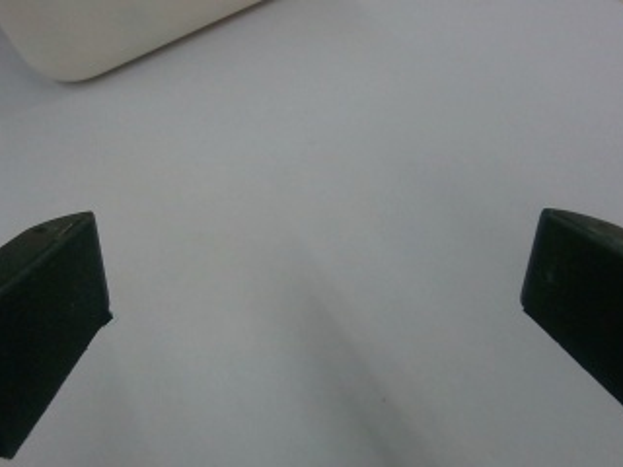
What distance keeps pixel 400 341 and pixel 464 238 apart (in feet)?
0.200

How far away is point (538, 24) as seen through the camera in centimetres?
29.6

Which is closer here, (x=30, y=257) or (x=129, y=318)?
(x=30, y=257)

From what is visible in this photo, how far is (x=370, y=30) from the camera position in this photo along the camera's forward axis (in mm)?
296

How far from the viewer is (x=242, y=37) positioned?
0.295 meters

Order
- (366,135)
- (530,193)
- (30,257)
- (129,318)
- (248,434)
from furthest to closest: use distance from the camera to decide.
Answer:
(366,135) > (530,193) > (129,318) > (248,434) > (30,257)

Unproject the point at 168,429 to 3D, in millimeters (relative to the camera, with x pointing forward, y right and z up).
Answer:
(157, -55, -75)

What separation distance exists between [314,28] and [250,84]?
0.238ft

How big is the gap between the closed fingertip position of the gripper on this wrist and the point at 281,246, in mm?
90

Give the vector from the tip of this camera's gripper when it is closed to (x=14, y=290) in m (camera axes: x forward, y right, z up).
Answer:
(-0.052, -0.046, -0.002)

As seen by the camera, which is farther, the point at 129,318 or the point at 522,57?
the point at 522,57

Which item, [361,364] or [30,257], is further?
[361,364]

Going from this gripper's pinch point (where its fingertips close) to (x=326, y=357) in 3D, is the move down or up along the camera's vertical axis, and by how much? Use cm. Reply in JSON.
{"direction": "down", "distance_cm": 4.4}

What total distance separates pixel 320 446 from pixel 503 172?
0.161 meters

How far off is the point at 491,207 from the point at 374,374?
0.102 metres

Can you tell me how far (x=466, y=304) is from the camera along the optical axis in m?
0.184

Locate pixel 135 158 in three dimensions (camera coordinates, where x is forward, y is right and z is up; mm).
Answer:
(234, -100, 43)

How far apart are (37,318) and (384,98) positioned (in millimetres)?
231

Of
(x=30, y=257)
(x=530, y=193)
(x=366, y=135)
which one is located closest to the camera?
(x=30, y=257)

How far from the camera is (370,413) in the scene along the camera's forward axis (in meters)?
0.160

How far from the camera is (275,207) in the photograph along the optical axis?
214mm

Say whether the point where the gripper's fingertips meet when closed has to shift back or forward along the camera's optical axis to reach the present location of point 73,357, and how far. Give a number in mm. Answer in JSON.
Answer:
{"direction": "back", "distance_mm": 36}

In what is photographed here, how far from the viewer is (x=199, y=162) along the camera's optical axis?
0.759ft

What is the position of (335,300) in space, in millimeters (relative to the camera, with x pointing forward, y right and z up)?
(186, 10, -29)

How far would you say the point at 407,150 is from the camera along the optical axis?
0.233 m

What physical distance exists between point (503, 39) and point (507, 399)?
23.3 cm

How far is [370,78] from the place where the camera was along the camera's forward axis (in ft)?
0.877
